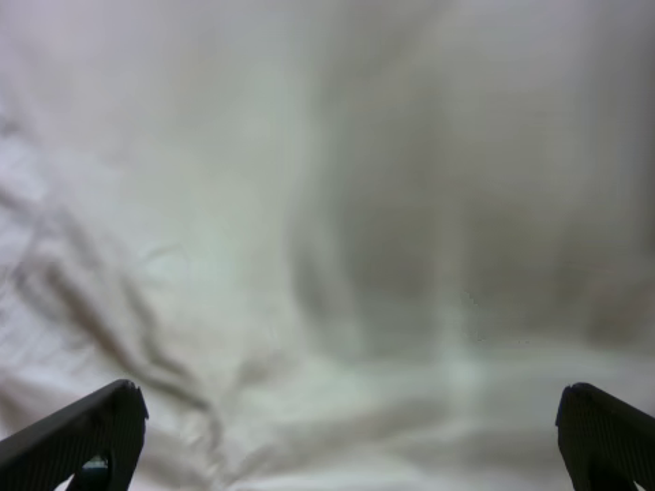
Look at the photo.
How far apart are the point at <195, 321> and the point at <482, 100> in real space, point to point (mm)? Return JSON.
=> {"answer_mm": 168}
I'm trying to tell which is farther from the camera, the point at <37, 48> or the point at <538, 321>. Return JSON.
=> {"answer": "point at <37, 48>"}
Compared with the point at <94, 184>, is the point at <404, 156> closer to the camera? Return JSON.
=> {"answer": true}
So how far away from us is the point at <482, 100> in this picture (mm)? Return JSON.
=> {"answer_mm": 116}
Is the point at <195, 321> or the point at <291, 104> the nearer one? Return JSON.
=> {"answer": "point at <291, 104>"}
how far apart the point at <404, 156> and the point at <538, 321>
Measure in mm. Return JSON.
=> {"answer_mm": 64}
Estimate the true distance between the point at <37, 48> and the point at <94, 184>. Measure in mm. Return JSON.
=> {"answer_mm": 64}
